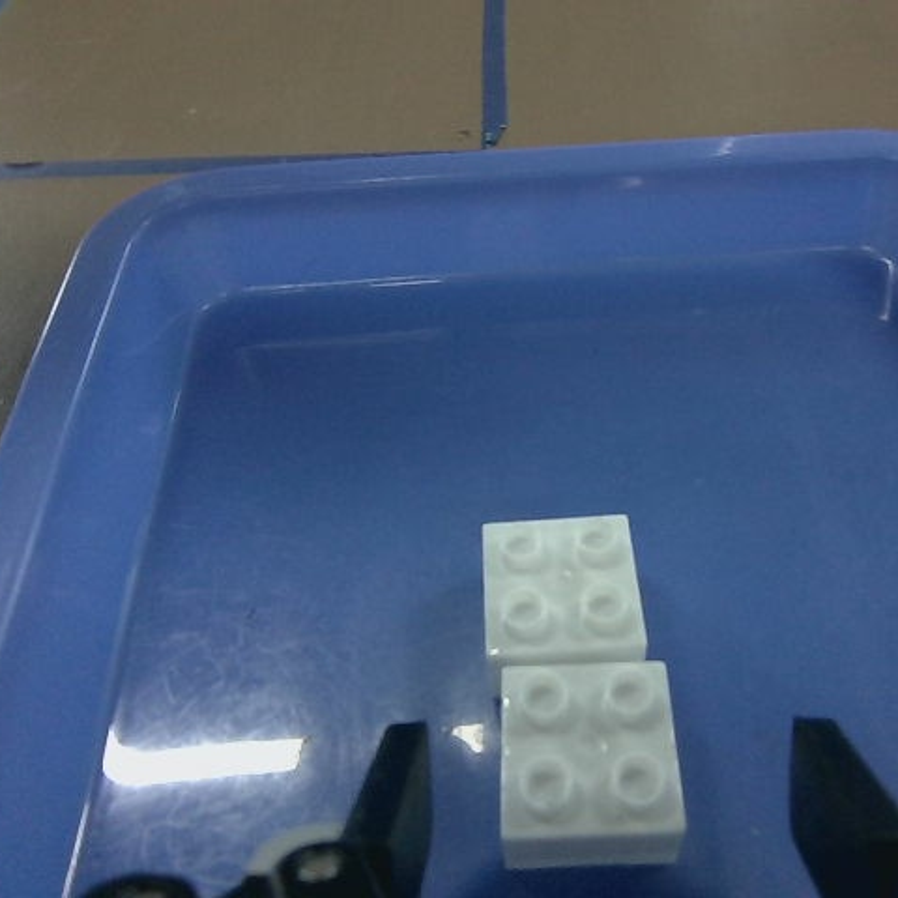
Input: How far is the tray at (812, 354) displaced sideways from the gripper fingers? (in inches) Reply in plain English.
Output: 2.6 inches to the right or so.
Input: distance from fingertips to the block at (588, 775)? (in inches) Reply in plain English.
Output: It's 0.2 inches.
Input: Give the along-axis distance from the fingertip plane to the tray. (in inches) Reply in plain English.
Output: 3.9 inches more.
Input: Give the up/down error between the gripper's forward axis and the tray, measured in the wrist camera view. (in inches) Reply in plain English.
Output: Approximately 3.0 inches up.
